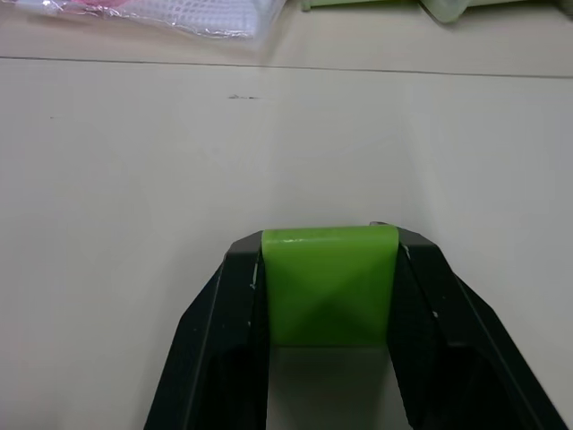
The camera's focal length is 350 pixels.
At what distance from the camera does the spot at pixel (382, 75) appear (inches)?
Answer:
Somewhere near 6.2 inches.
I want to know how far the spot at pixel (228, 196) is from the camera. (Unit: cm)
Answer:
Looks like 11.9 centimeters.
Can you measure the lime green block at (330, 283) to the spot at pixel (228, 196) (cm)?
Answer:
It's about 5.6 centimeters.
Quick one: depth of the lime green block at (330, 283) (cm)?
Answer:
Approximately 7.7 centimeters.
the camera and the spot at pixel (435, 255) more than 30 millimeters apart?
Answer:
Yep.
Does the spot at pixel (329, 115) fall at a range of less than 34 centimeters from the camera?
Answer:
Yep.
